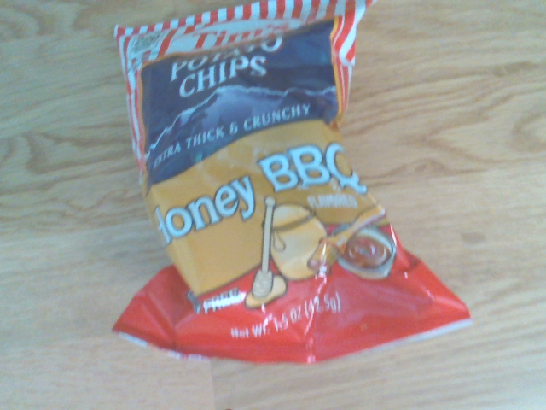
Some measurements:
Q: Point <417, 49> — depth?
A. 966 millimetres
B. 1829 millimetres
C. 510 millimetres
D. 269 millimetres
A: D.
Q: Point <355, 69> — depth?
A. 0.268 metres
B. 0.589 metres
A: A.
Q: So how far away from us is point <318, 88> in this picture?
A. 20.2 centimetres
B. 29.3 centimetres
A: A.
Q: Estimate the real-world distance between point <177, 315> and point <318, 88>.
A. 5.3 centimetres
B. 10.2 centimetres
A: B.
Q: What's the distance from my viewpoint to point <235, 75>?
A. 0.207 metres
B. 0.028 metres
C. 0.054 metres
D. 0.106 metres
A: A.
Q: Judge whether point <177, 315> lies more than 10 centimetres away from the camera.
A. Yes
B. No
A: A.
